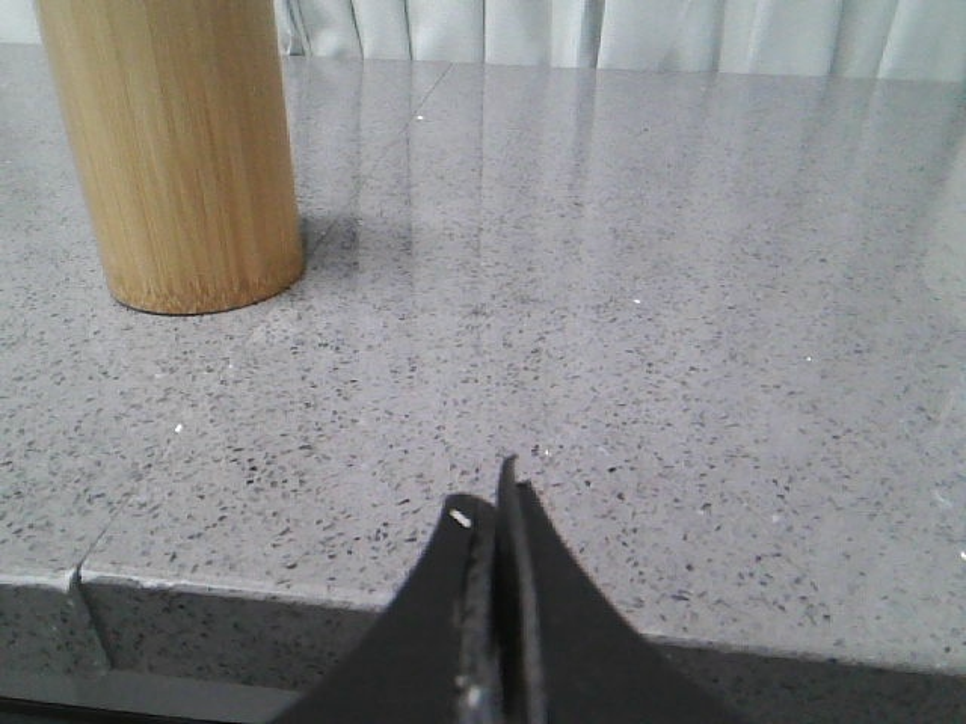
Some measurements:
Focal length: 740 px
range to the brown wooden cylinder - 255 millimeters
